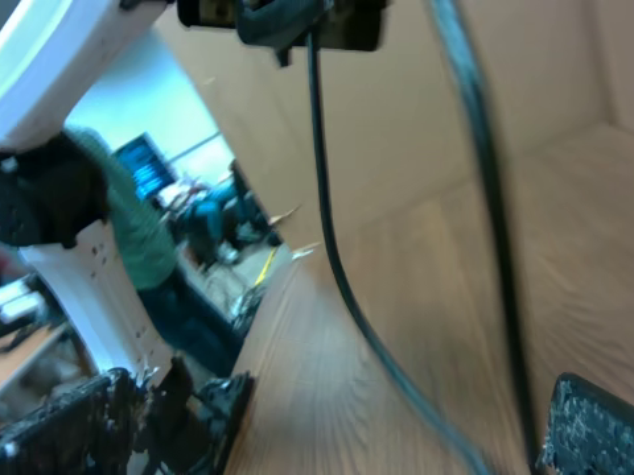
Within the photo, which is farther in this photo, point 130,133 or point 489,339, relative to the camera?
point 130,133

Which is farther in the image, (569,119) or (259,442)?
(569,119)

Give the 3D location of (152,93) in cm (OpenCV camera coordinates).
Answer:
(-149.9, -133.0, 404.3)

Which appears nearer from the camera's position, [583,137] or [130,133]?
[583,137]

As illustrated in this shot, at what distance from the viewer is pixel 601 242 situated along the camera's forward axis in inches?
21.29

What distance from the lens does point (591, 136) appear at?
0.815m

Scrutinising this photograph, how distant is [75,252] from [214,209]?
3446 millimetres

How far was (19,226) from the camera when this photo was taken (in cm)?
37.3

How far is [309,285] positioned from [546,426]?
1.785 feet

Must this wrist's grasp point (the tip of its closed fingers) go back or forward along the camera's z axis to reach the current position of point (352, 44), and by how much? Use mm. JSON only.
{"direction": "forward", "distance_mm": 108}

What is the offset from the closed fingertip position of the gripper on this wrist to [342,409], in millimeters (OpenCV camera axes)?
(25, 177, 431)

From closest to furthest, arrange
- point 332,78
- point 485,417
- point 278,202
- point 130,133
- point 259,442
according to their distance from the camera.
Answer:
point 485,417 → point 259,442 → point 332,78 → point 278,202 → point 130,133

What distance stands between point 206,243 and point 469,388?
3.597 metres

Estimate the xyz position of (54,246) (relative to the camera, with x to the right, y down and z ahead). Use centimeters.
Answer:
(-22.8, 0.7, 39.2)

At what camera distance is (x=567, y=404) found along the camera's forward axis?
0.084 m

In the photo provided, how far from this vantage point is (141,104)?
409.6cm

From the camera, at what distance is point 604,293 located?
466 mm

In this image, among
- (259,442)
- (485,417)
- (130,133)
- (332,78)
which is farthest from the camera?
(130,133)

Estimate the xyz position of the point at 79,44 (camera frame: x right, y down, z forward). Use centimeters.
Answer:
(-16.1, -13.2, 30.3)

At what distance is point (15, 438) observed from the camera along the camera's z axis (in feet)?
0.214

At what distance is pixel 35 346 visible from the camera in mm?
1833

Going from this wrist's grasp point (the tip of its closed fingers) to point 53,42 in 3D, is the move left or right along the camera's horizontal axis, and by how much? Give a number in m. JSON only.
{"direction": "left", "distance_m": 0.186}

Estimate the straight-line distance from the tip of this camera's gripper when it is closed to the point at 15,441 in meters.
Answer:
0.059

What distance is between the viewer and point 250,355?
746 millimetres

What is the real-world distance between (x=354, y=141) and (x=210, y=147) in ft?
11.550

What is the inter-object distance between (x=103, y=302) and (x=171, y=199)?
12.444 feet

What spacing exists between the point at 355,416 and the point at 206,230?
3472 millimetres
